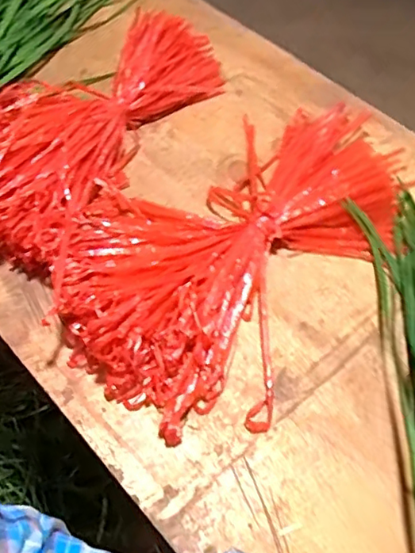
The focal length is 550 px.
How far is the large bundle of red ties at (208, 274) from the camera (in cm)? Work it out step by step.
Endpoints: (366, 114), (159, 429)
True size ≈ 33.9 cm
Size in pixels = √((366 − 159)² + (429 − 114)²) = 377 px
Distance = focal length × true size / size in pixels = 550 × 33.9 / 377 = 49.5 cm
